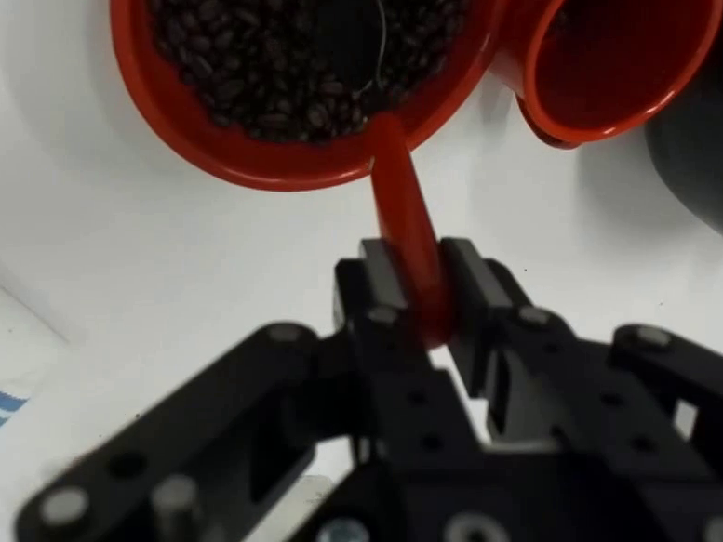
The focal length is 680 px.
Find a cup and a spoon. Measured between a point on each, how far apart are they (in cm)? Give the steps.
Cup: pixel (624, 40), depth ≈ 31.6 cm
Spoon: pixel (399, 183), depth ≈ 17.8 cm
Gap in the image plane ≈ 14.5 cm
Depth gap = 31.6 - 17.8 = 13.8 cm
Total distance = √(gap in the image plane² + depth gap²) = √(14.5² + 13.8²) = 20.0 cm
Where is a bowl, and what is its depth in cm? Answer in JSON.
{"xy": [127, 26], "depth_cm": 25.1}
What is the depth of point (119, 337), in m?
0.400
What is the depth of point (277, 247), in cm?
39.3
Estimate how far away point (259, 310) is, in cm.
41.9
